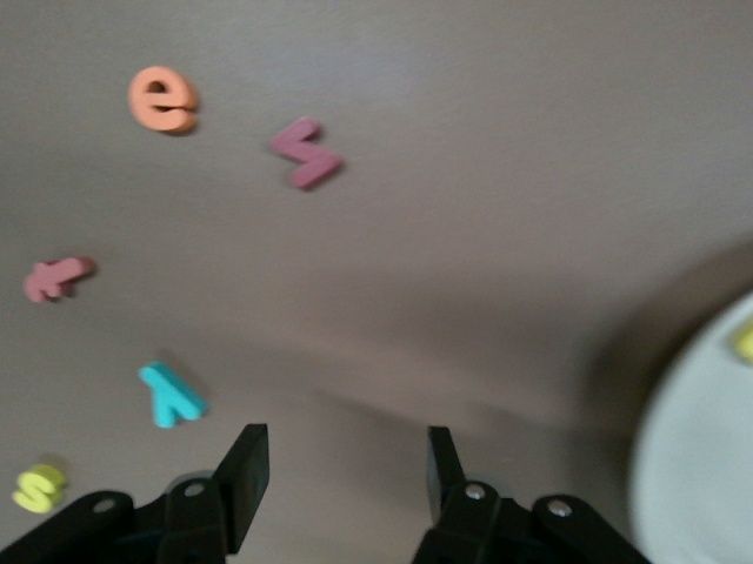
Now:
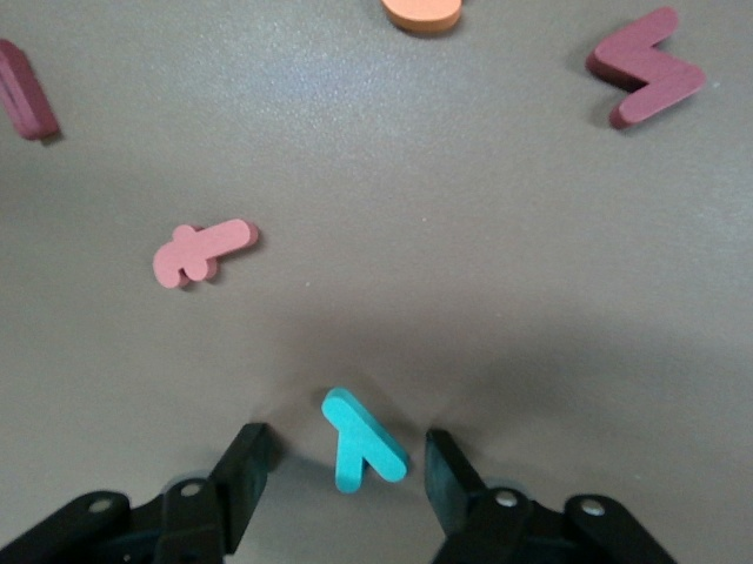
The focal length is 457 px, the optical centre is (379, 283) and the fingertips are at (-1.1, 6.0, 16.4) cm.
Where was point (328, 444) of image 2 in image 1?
[145, 397]
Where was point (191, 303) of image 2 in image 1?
[54, 311]
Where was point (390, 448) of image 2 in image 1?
[188, 399]
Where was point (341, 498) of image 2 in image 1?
[164, 432]
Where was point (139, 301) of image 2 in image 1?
[21, 310]
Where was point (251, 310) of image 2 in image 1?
[94, 313]
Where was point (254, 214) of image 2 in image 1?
[89, 252]
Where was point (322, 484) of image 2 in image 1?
[145, 423]
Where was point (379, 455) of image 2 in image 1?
[181, 403]
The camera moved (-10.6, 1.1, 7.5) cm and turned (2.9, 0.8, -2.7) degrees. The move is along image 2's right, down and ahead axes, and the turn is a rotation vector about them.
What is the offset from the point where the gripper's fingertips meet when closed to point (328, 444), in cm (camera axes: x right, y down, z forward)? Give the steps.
Same point in image 1: (145, 397)
Lens distortion: small
With the camera's turn undone = (145, 397) rotated by (-2.9, -0.8, 2.7) degrees = (128, 411)
Parallax in x = 128 - 328 = -200 px
Pixels from centre = 128 - 379 = -251 px
Depth = (focal length · move right - pixels from centre · move ahead) / parallax = (457 · (-10.6) - (-251) · 7.5) / (-200) = (-4844.2 - (-1882.5)) / (-200) = -2961.7 / (-200) = 14.8 cm
Right of the camera = (x - centre x) · depth / focal length = (328 - 379) · 14.8 / 457 = -1.7 cm
Down from the camera = (y - centre y) · depth / focal length = (444 - 283) · 14.8 / 457 = 5.2 cm
From the fingertips = (right, down, depth) - fingertips = (-1.7, 5.2, 14.8) - (-1.1, 6.0, 16.4) = (-0.6, -0.8, -1.6) cm
Would closing now pinch that exact spot? yes
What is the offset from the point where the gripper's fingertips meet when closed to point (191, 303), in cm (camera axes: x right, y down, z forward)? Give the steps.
Same point in image 1: (54, 311)
Lens distortion: small
With the camera's turn undone = (54, 311) rotated by (-2.9, -0.8, 2.7) degrees = (42, 319)
Parallax in x = 42 - 191 = -149 px
Pixels from centre = 42 - 379 = -337 px
Depth = (focal length · move right - pixels from centre · move ahead) / parallax = (457 · (-10.6) - (-337) · 7.5) / (-149) = (-4844.2 - (-2527.5)) / (-149) = -2316.7 / (-149) = 15.5 cm
Right of the camera = (x - centre x) · depth / focal length = (191 - 379) · 15.5 / 457 = -6.4 cm
Down from the camera = (y - centre y) · depth / focal length = (303 - 283) · 15.5 / 457 = 0.7 cm
From the fingertips = (right, down, depth) - fingertips = (-6.4, 0.7, 15.5) - (-1.1, 6.0, 16.4) = (-5.3, -5.3, -0.9) cm
Would closing now pinch that exact spot? no
